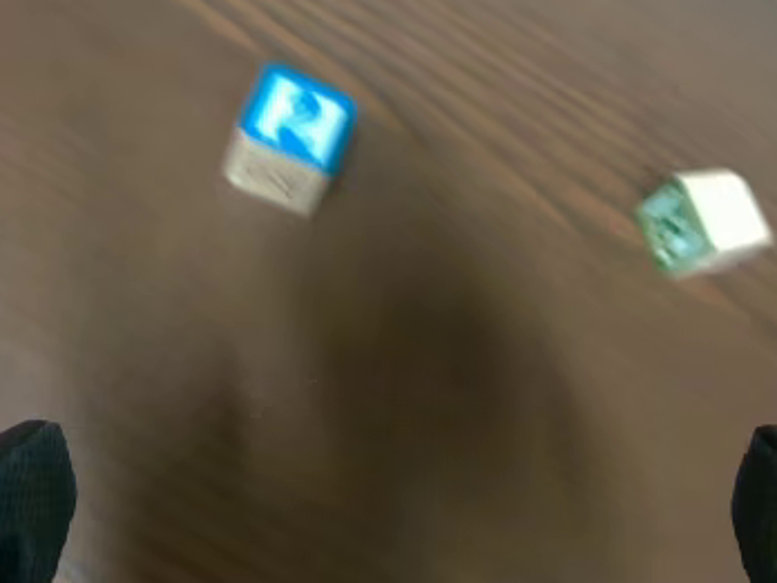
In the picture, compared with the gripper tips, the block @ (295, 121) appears higher.
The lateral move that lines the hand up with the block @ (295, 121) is 3.1 cm left.
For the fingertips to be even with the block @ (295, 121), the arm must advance 14.0 cm.
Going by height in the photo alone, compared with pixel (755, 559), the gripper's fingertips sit higher.
